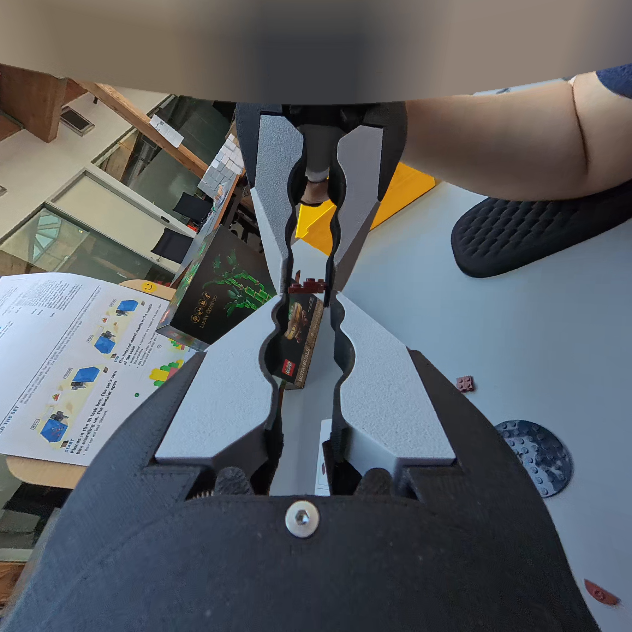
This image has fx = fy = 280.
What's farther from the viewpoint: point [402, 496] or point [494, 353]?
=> point [494, 353]
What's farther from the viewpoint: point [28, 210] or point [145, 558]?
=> point [28, 210]
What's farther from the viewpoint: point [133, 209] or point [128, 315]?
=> point [133, 209]
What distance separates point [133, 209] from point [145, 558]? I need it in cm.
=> 602.0
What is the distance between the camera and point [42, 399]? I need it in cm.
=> 38.0
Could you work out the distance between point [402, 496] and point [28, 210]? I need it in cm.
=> 541.7
